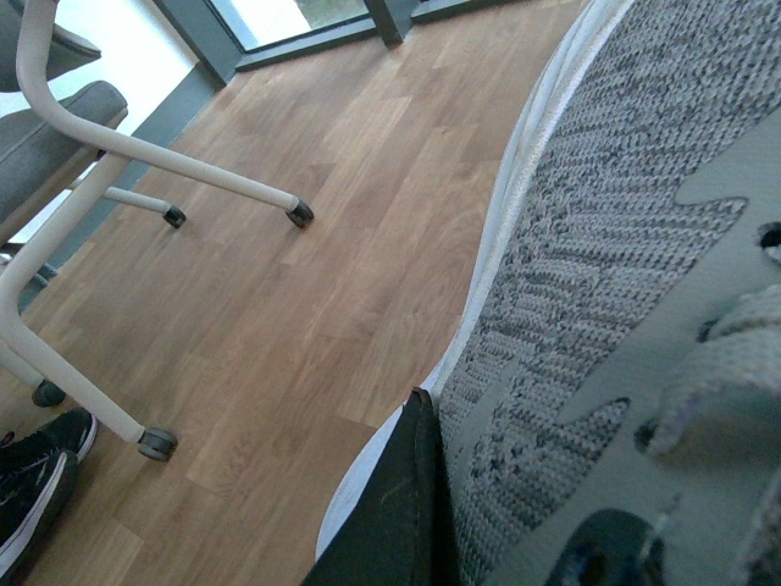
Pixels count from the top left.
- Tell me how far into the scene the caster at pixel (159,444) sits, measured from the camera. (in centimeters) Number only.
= 77.8
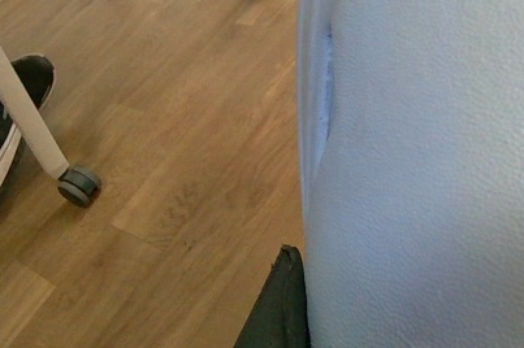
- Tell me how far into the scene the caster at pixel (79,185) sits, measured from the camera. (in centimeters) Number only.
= 78.1
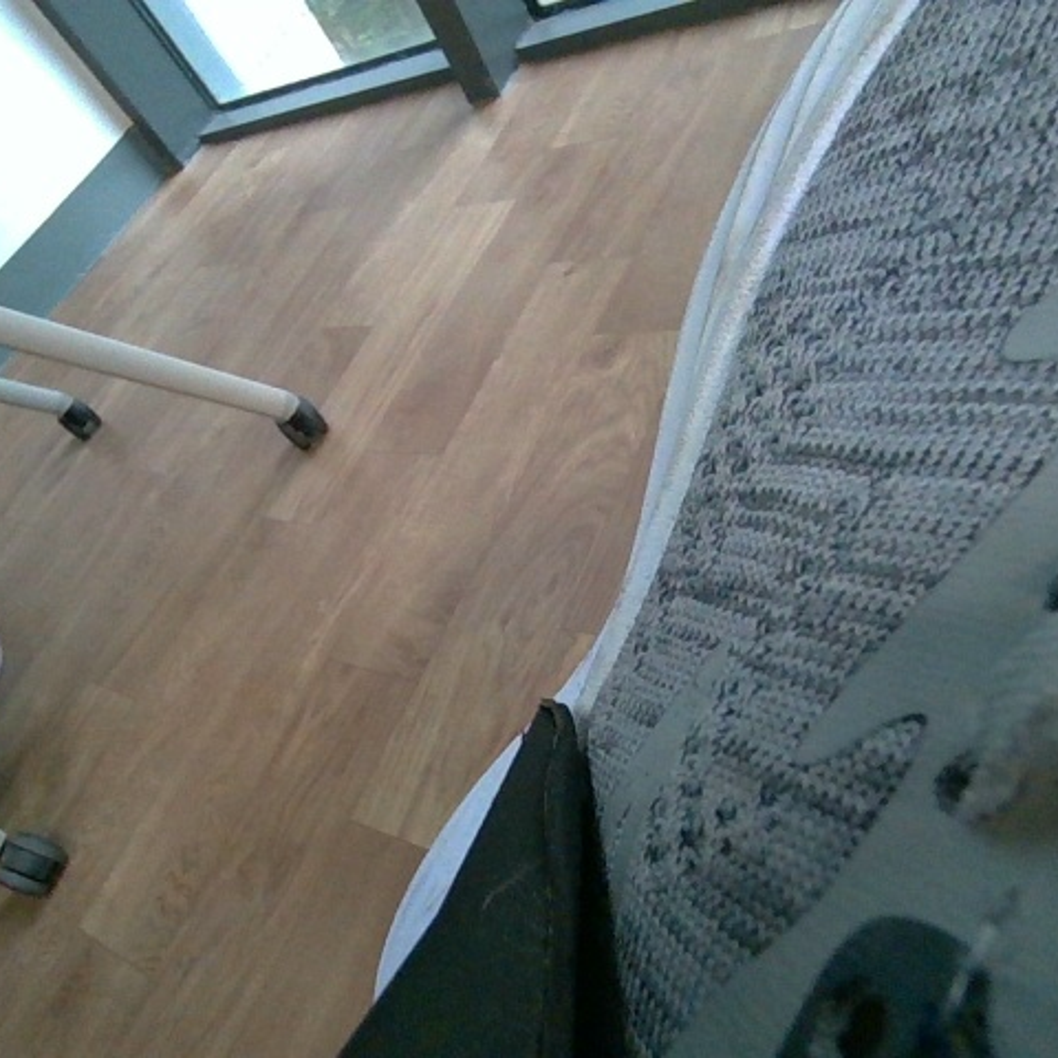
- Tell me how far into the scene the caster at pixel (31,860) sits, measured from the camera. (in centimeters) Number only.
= 76.8
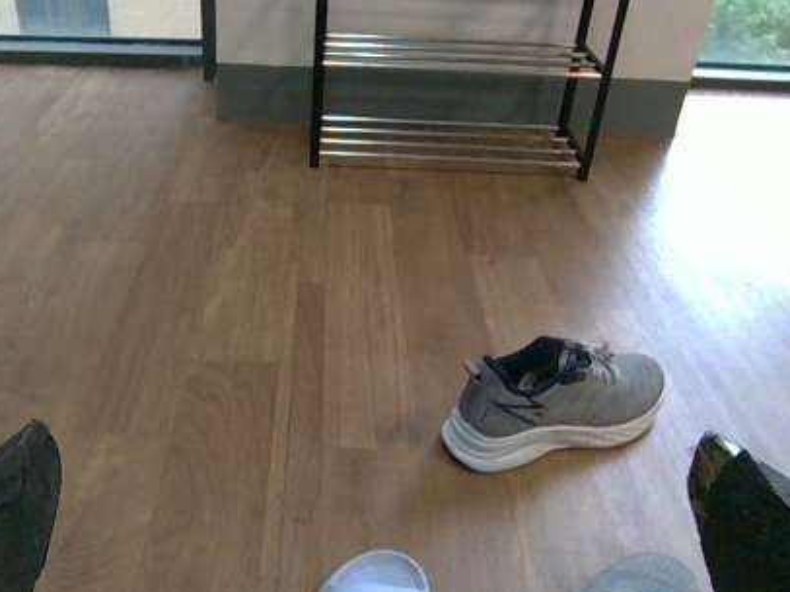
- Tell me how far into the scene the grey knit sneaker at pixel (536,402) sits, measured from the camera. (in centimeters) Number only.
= 76.7
